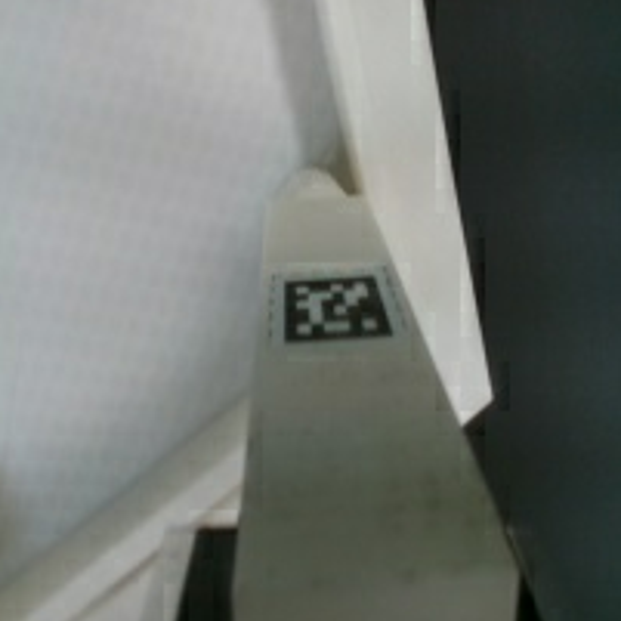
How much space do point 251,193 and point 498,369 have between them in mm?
106

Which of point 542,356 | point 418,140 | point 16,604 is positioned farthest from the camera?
point 542,356

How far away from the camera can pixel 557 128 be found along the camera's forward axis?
18.3cm

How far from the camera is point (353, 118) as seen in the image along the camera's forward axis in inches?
5.82

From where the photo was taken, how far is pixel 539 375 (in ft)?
0.651

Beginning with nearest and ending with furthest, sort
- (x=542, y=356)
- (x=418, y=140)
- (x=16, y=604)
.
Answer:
(x=418, y=140), (x=16, y=604), (x=542, y=356)

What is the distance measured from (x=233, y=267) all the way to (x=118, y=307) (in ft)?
0.134

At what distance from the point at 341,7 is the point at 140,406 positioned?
107 mm

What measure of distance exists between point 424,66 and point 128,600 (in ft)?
0.449

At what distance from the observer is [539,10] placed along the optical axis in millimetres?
176

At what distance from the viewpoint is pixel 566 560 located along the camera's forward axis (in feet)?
0.700

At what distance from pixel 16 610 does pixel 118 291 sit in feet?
0.241

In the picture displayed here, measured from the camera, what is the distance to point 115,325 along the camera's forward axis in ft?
0.574

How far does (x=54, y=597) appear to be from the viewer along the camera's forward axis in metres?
0.169

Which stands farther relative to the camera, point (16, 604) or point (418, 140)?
point (16, 604)

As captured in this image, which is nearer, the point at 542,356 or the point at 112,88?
the point at 112,88

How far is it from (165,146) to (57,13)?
0.040m

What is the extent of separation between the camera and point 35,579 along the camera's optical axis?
18.0 cm

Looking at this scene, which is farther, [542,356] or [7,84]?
[542,356]

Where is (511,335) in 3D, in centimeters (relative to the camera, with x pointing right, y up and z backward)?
(8.0, -0.6, -19.5)

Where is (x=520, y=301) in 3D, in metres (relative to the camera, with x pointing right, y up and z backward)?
(0.083, 0.002, -0.193)

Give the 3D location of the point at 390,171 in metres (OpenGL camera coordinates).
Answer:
(0.025, 0.025, -0.152)

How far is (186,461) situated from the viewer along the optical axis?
177 millimetres
